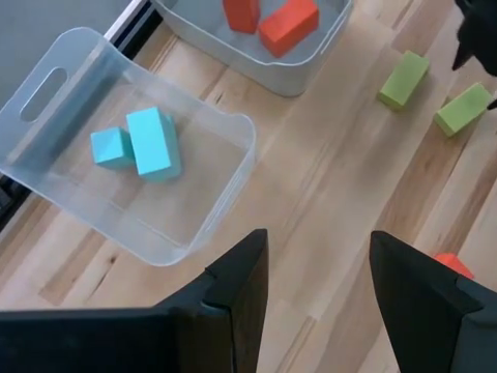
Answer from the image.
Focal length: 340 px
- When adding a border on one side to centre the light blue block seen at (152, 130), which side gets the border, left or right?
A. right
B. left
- B. left
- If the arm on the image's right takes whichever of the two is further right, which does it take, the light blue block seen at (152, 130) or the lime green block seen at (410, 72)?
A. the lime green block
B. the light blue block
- A. the lime green block
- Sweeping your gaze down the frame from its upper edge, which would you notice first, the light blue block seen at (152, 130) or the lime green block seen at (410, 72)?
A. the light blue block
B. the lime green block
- B. the lime green block
